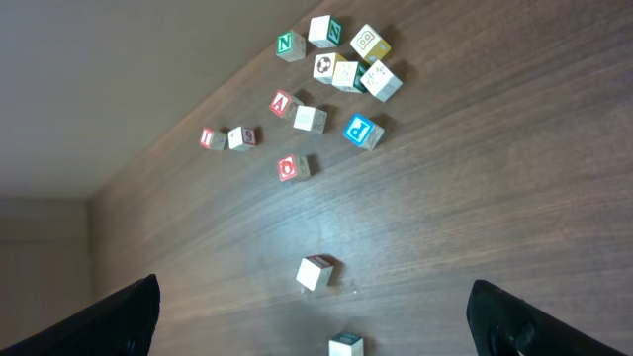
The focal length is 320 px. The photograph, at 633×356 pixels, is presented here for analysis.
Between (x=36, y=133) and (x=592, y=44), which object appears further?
(x=36, y=133)

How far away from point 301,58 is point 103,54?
28.2 cm

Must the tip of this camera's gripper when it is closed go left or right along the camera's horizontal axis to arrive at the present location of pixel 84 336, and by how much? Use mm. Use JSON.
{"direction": "left", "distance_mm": 47}

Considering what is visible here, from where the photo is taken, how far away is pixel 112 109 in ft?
1.867

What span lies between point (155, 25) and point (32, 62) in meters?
0.178

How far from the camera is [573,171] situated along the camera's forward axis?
27.2cm

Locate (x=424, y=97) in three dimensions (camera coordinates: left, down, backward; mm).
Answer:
(-123, -88, -353)

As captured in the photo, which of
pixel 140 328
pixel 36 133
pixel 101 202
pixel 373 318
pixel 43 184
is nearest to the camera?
pixel 140 328

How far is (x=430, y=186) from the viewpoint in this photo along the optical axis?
0.342 meters

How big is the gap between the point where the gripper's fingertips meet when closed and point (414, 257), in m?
0.279

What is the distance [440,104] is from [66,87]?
543 millimetres

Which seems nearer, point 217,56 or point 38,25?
point 38,25

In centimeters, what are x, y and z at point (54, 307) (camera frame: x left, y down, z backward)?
(64.6, 32.5, -79.4)

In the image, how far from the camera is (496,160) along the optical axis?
1.008 feet

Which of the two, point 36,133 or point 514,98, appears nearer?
point 514,98

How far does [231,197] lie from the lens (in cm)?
53.0

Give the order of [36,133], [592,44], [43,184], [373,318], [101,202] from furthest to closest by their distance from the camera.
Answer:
1. [101,202]
2. [43,184]
3. [36,133]
4. [373,318]
5. [592,44]

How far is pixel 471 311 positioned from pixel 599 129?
0.269 metres

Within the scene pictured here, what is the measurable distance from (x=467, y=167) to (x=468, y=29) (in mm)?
145

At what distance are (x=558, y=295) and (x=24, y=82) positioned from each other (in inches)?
27.52

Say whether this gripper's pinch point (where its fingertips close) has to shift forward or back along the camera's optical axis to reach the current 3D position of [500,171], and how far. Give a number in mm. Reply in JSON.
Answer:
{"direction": "forward", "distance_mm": 209}

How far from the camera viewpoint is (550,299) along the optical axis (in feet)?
0.901

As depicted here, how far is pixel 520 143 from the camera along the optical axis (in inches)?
11.67

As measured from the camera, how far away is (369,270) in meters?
0.376

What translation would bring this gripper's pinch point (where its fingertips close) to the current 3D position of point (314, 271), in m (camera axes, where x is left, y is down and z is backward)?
(-0.001, 0.079, -0.292)

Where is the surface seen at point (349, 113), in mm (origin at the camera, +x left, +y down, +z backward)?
(-46, -81, -408)

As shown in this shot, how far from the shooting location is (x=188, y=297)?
1.919ft
